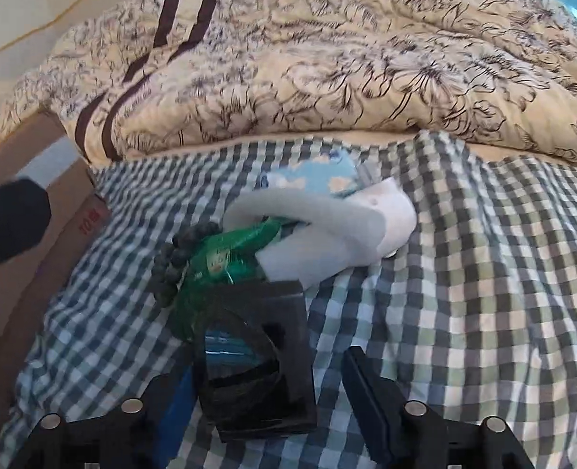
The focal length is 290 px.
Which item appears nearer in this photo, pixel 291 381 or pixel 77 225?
pixel 291 381

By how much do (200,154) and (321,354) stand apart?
0.877 feet

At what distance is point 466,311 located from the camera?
0.138 meters

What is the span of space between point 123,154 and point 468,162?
0.461 metres

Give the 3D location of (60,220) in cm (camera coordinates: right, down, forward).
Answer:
(-20.9, -2.1, 21.1)

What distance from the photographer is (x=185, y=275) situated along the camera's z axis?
0.162 metres

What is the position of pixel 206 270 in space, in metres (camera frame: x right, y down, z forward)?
(-0.045, 0.019, 0.154)

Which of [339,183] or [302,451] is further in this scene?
[339,183]

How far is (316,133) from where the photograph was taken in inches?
12.19

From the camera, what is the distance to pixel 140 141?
1.238 ft

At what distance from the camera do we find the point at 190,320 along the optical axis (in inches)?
6.17

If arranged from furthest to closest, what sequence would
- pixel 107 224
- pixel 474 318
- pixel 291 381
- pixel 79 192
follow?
pixel 107 224 → pixel 79 192 → pixel 474 318 → pixel 291 381

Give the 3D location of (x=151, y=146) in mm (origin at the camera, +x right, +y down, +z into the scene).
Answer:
(-195, -134, 380)

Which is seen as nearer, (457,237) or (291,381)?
(291,381)

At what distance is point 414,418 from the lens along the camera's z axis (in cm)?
6.4

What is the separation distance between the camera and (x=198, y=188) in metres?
0.273

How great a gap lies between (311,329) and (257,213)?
8.8cm

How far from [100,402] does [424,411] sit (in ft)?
0.573

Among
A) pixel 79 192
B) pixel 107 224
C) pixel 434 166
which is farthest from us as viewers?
pixel 107 224

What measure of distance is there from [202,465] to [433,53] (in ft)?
1.414

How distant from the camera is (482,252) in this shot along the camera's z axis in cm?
14.7

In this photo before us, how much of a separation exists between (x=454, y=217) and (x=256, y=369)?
154 millimetres

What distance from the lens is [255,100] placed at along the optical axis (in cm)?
30.5
